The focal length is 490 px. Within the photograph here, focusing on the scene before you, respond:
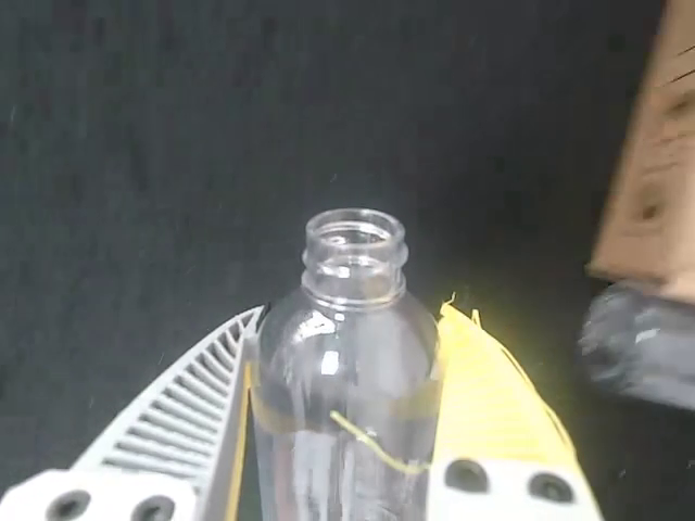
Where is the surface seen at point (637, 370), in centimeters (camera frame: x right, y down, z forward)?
(10.8, 4.1, 17.6)

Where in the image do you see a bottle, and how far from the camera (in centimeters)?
(344, 376), 10.5 centimeters

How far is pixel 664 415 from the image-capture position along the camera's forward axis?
0.662ft

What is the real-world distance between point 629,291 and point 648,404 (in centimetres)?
5.6

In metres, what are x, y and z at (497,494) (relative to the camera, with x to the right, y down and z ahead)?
(0.024, 0.035, 0.073)

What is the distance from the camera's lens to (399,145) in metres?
0.198

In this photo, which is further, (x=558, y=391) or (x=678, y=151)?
(x=558, y=391)

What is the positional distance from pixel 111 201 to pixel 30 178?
3.6 cm

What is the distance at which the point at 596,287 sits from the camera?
0.653 ft

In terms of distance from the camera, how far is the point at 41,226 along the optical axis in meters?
0.212

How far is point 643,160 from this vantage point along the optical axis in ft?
0.597

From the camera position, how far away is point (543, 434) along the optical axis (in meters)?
0.087

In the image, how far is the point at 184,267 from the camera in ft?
0.686

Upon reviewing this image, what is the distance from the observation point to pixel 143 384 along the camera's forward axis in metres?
0.216

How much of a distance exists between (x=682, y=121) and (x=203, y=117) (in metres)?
0.173

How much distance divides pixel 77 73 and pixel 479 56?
0.533 ft

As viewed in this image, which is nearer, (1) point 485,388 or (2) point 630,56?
(1) point 485,388
